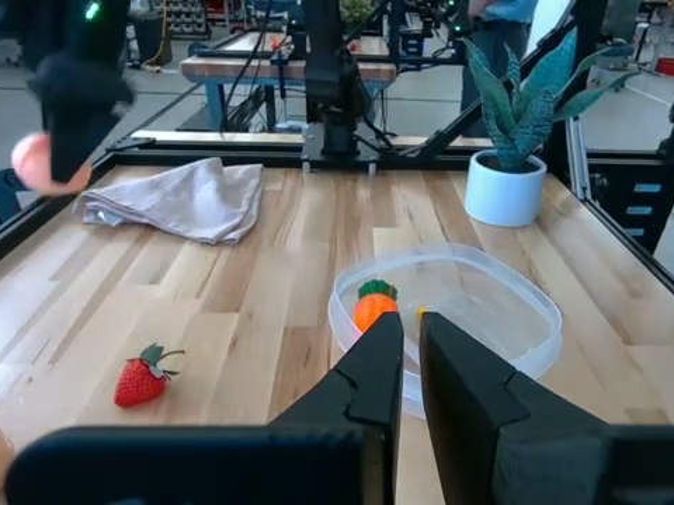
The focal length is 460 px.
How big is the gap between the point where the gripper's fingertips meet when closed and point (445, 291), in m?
0.353

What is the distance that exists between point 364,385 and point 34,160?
36.5 centimetres

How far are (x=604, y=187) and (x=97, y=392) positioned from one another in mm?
752

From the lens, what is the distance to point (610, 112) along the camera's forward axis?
3239 mm

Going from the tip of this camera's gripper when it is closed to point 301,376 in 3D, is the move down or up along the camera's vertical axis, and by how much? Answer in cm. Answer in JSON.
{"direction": "down", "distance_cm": 7.8}

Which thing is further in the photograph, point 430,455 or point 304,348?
point 304,348

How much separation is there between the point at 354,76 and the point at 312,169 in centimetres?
15.7

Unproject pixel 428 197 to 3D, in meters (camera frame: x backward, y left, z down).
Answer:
(-0.653, -0.134, -0.081)

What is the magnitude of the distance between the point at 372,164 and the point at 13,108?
4.673 metres

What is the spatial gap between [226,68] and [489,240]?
1475mm

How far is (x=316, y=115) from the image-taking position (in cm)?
78.1

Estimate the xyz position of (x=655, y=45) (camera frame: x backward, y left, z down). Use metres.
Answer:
(-3.951, -2.951, -1.929)

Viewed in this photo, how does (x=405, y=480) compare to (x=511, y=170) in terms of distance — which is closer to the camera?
(x=405, y=480)

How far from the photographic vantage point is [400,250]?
524 millimetres

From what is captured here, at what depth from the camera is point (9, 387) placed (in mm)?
361

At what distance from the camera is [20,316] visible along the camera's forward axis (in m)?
0.433

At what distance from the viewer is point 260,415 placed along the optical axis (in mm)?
329

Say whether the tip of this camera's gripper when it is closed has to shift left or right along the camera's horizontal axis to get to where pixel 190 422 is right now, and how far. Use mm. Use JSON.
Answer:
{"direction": "left", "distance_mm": 122}

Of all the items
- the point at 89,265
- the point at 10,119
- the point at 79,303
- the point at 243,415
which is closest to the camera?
the point at 243,415

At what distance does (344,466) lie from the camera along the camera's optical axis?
35mm

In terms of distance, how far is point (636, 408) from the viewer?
320 mm

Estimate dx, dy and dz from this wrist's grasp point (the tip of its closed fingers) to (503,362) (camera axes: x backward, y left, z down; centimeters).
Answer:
(3.3, -0.9, -0.1)

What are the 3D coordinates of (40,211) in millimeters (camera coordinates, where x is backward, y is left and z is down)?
(-588, 363, -51)

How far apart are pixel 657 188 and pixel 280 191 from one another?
2.023ft

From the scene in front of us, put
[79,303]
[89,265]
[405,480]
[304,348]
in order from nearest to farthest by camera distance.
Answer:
1. [405,480]
2. [304,348]
3. [79,303]
4. [89,265]

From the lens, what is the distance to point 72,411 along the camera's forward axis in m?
0.339

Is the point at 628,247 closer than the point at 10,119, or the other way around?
the point at 628,247
